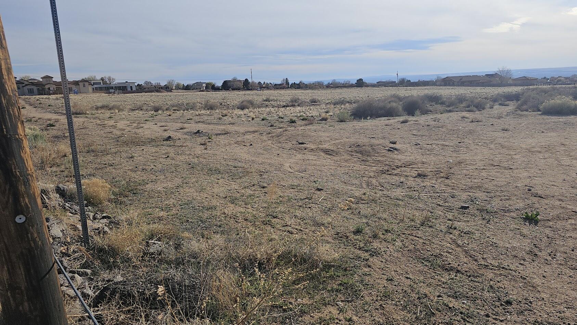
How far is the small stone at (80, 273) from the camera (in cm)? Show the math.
Edges: (68, 272), (91, 272)
True size ≈ 27.2 cm
Size in the image = 91 − 68 = 23 px
Focal length ≈ 350 px
Depth = focal length × true size ÷ size in the image = 350 × 27.2 ÷ 23 = 413.9 cm
